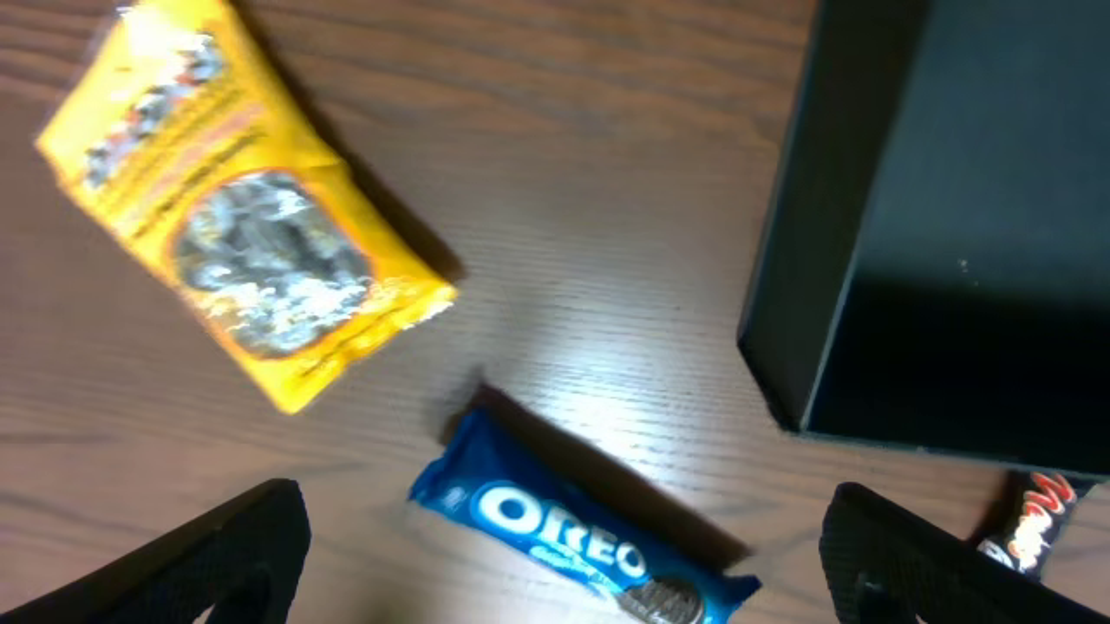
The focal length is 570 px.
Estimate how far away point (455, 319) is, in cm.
27.4
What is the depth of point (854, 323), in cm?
25.6
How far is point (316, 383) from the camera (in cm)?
27.2
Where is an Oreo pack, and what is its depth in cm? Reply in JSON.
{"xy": [488, 486], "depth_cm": 26.3}
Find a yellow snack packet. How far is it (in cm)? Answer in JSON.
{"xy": [182, 148], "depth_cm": 22.9}
